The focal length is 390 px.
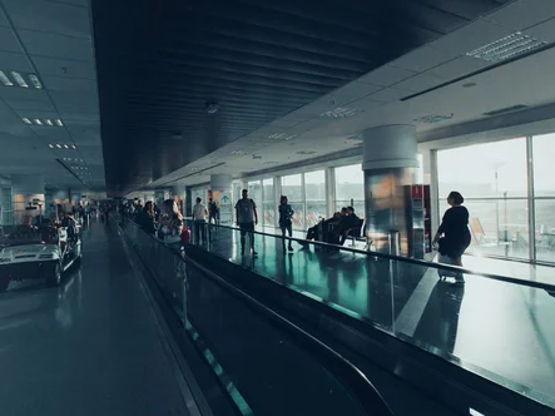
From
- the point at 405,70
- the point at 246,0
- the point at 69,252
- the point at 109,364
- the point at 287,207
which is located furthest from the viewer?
the point at 287,207

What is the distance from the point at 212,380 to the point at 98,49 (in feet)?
11.4

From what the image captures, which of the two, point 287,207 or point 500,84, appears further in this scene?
point 287,207

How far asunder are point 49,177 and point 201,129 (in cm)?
1991

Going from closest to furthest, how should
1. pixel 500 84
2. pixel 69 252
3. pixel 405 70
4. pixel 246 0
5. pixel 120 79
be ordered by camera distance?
1. pixel 246 0
2. pixel 120 79
3. pixel 405 70
4. pixel 500 84
5. pixel 69 252

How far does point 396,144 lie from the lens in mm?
10452

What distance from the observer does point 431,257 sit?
36.2 feet

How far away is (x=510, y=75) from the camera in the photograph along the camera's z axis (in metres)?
6.55

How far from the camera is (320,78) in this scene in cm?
531

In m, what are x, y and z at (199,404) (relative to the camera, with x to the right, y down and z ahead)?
(-0.61, 1.57, 3.20)

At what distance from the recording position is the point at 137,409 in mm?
3194

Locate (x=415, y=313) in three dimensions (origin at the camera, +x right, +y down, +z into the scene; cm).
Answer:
(190, 145, 532)

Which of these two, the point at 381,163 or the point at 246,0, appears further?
the point at 381,163

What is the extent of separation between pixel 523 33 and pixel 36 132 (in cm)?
1009

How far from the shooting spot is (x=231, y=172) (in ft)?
84.1

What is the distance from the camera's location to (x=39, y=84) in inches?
234

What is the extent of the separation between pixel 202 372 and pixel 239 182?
2952cm

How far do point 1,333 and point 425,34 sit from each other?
6326mm

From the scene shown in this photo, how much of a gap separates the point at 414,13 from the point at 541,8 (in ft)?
5.74

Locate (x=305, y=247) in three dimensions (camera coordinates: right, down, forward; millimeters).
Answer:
(540, 757, 7535)

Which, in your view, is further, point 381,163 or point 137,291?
point 381,163

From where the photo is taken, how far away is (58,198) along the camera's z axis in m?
44.1

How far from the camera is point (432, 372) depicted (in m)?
3.53
